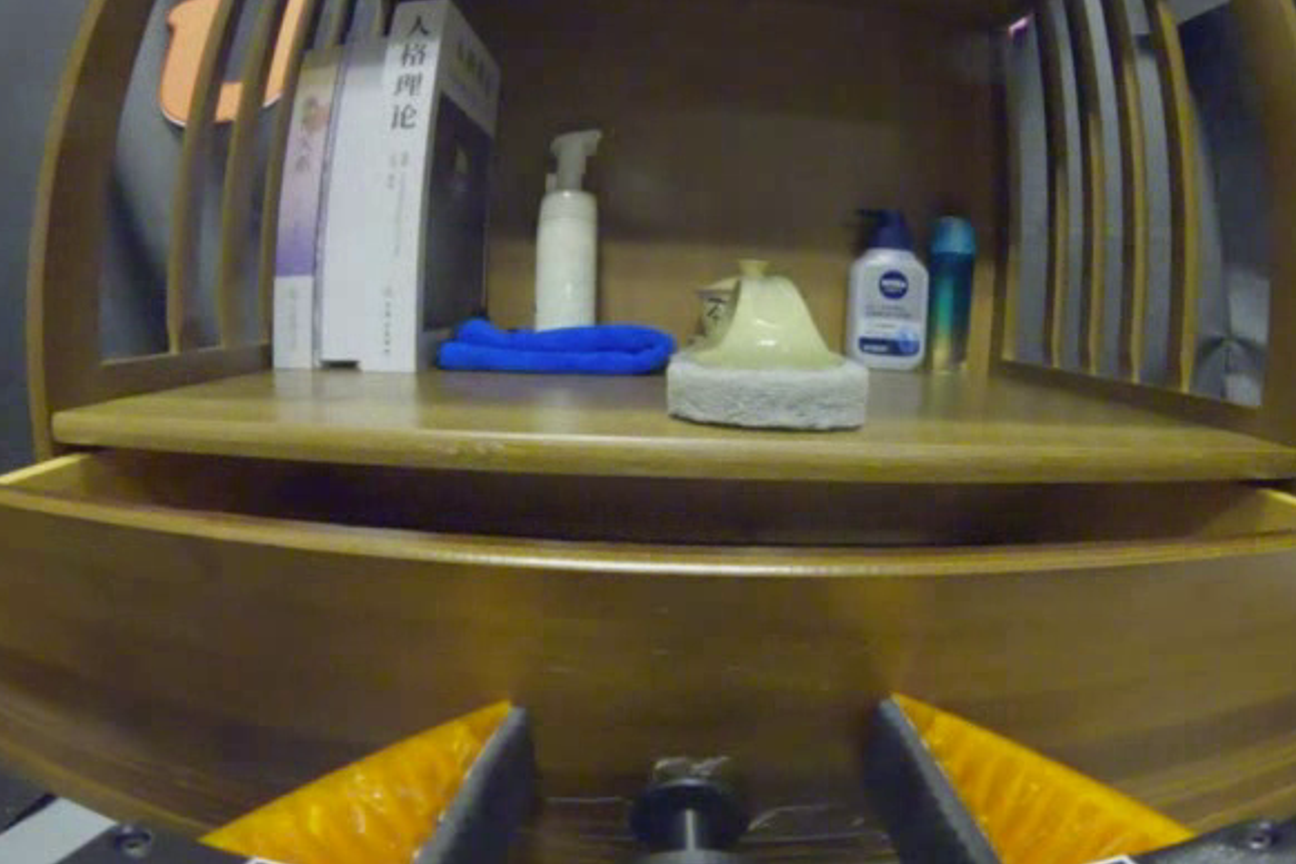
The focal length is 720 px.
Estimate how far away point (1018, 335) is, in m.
0.536
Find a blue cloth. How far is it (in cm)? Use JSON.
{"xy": [611, 348], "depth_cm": 41.7}
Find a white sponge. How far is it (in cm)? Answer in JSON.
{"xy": [749, 397], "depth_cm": 23.4}
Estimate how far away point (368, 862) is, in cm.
7.8
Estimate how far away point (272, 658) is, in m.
0.136
